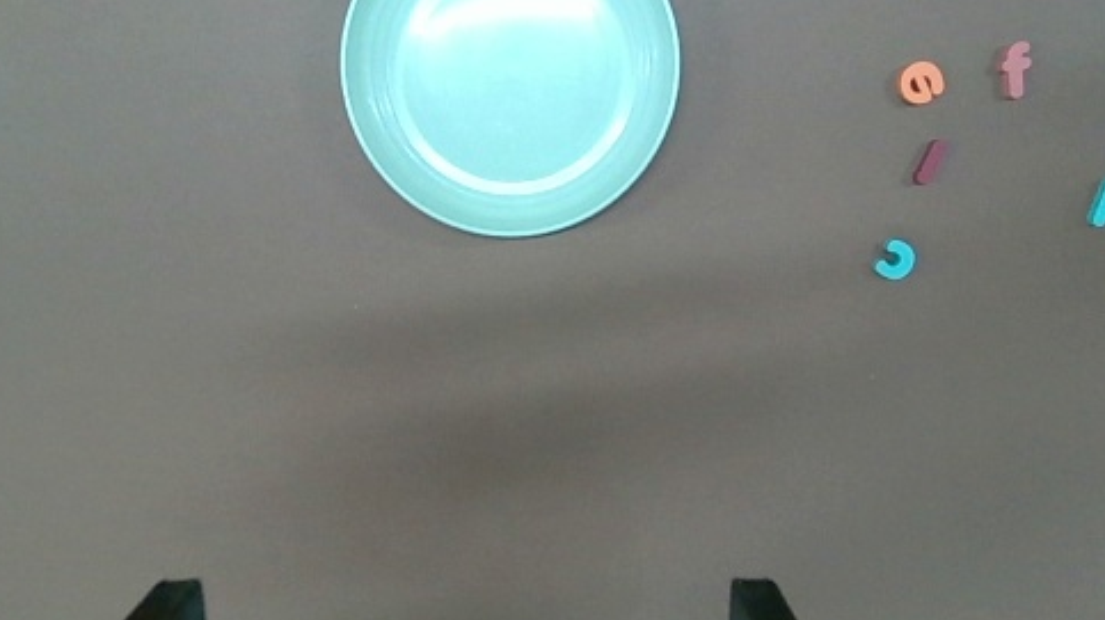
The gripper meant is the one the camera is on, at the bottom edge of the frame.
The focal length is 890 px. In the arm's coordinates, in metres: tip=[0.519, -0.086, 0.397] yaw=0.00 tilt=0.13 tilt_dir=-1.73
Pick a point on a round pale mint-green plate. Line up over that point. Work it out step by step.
Round pale mint-green plate: pixel (511, 58)
Going straight down, the gripper lands at: (521, 232)
Error right in the image: about -0.004 m
Error up in the image: about 0.102 m
Image right, in the arm's axes = (cos(yaw), sin(yaw)) = (cos(0.00), sin(0.00)) = (1.000, 0.000)
Image up, in the arm's axes = (-sin(yaw), cos(yaw)) = (0.000, 1.000)
Move = error right * image right + error up * image up = -0.004 * (1.000, 0.000) + 0.102 * (0.000, 1.000) = (-0.004, 0.102) m
New position = tip + move = (0.519, -0.086) + (-0.004, 0.102) = (0.515, 0.016) m
Distance to move = sqrt((-0.004)^2 + 0.102^2) = 0.102 m
Lined up to begin with (within 0.02 m)? 0.102 >= 0.02, so no
